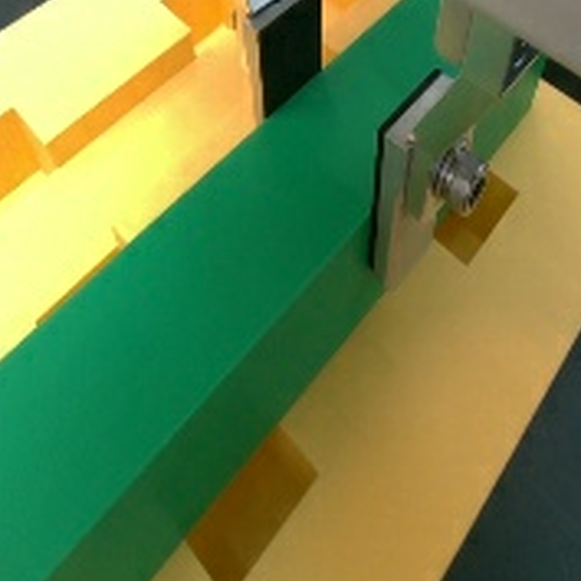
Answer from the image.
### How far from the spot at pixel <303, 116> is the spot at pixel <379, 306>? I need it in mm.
48 mm

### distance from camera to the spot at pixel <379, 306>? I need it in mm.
155 mm

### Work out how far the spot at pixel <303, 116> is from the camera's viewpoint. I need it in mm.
139 mm

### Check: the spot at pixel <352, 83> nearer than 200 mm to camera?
yes

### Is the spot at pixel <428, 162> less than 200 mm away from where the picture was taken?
yes

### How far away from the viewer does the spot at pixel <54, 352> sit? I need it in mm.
108 mm

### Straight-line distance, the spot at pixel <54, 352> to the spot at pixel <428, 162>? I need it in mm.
83 mm

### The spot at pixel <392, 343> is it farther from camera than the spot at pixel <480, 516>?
no

